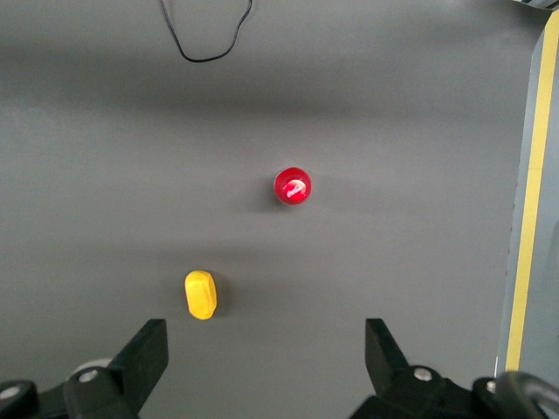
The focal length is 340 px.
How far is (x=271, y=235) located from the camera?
22.47 inches

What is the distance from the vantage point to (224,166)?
55.6 centimetres

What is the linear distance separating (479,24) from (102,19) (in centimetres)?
60.5

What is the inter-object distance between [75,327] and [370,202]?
1.818 ft

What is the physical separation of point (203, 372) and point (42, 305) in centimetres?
30.2

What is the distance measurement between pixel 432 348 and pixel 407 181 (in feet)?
1.008

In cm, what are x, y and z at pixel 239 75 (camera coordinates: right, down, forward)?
(-7.1, -21.7, 54.1)

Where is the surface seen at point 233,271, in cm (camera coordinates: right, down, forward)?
(-8.5, 10.5, 57.6)

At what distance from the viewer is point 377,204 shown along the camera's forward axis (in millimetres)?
570

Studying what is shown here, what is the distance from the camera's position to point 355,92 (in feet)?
1.800

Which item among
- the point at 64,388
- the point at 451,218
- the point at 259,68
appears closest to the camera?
the point at 64,388

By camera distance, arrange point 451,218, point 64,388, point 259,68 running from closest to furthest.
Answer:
point 64,388, point 259,68, point 451,218

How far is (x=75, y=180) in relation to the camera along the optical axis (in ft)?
1.811

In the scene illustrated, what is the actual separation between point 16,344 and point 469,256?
2.641ft

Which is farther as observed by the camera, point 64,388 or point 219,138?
point 219,138

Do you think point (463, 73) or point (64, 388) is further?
point (463, 73)

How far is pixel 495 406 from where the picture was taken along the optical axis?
0.275 ft

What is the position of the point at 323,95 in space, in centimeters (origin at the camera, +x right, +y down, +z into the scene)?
(6.5, -18.7, 54.8)

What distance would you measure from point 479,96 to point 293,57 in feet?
1.035

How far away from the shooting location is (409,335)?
0.598 m

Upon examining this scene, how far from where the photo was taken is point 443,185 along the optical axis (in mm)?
570

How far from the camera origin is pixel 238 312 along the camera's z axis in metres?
0.584
